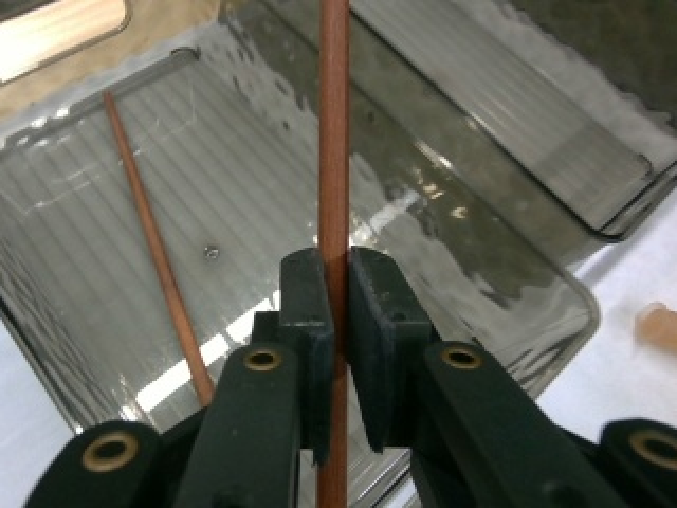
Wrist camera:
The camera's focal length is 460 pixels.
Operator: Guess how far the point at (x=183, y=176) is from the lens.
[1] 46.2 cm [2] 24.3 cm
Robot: 2
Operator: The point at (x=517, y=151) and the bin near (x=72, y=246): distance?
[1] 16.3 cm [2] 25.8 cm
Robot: 2
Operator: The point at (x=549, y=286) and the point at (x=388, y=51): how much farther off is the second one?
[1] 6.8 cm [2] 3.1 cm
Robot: 2
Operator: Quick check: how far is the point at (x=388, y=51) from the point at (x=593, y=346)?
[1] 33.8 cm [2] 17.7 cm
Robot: 2
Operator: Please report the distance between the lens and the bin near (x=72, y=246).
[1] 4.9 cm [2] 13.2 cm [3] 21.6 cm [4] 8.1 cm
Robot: 3
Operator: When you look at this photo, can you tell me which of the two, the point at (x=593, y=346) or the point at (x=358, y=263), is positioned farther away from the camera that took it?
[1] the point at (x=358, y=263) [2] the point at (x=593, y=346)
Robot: 2
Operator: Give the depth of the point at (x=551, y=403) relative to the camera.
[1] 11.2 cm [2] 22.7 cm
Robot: 2
